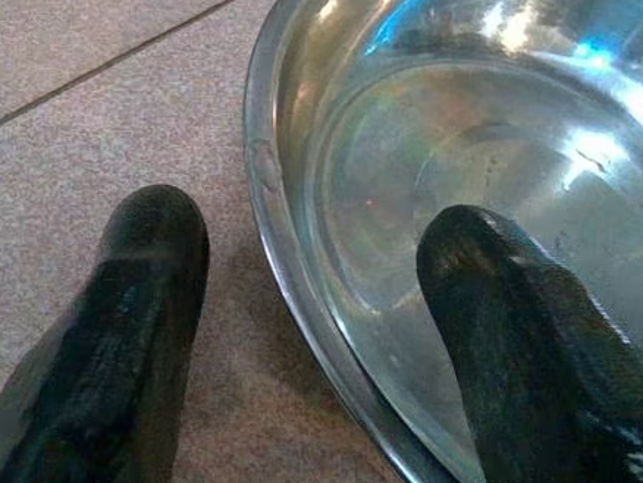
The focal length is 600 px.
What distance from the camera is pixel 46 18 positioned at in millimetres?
137

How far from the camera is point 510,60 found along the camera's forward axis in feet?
0.567

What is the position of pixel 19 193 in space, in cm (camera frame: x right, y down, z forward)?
(-6.1, -1.0, 11.4)

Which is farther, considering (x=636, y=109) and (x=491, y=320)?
(x=636, y=109)

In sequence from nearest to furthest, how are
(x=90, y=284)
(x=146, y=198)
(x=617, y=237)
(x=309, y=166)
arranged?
(x=90, y=284), (x=146, y=198), (x=309, y=166), (x=617, y=237)

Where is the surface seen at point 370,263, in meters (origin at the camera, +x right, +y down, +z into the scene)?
(0.011, 0.005, 0.134)

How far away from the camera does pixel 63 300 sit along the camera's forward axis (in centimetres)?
10.7

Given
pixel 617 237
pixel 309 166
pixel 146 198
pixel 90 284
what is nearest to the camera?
pixel 90 284

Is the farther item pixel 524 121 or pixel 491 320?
pixel 524 121

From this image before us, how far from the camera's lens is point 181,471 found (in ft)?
0.321

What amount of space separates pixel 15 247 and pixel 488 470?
0.089m

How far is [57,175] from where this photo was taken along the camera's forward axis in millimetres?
119

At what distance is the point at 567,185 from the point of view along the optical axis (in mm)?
168

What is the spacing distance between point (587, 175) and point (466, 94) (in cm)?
4.2

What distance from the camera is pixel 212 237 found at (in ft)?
0.397

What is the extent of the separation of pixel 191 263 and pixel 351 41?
0.279 feet

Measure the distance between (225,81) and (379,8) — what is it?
1.77 inches

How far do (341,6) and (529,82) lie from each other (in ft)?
0.218

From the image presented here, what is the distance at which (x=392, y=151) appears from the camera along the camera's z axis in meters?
0.153

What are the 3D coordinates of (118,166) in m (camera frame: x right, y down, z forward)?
(-0.044, -0.016, 0.124)

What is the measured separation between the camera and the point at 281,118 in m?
0.115

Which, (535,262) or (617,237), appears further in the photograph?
(617,237)

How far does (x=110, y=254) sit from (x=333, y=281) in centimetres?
5.8
